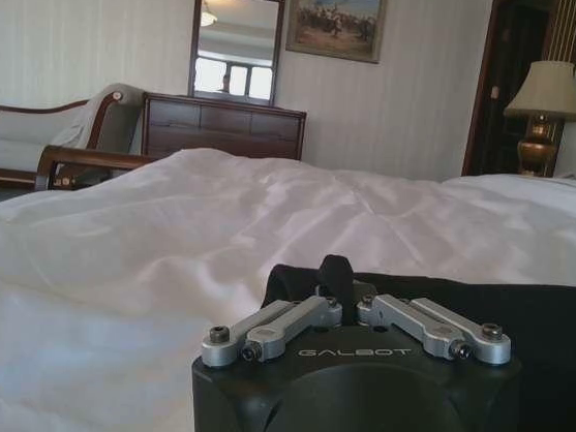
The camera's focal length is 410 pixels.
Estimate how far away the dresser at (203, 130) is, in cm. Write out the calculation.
True size ≈ 113.2 cm
Endpoints: (144, 124), (301, 140)
Apparent size = √((301 - 144)² + (140 - 124)²) = 158 px
Depth = focal length × true size / apparent size = 410 × 113.2 / 158 = 293.7 cm
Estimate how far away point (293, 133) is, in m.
3.057
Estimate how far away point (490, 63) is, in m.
3.546
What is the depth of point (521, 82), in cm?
340.1
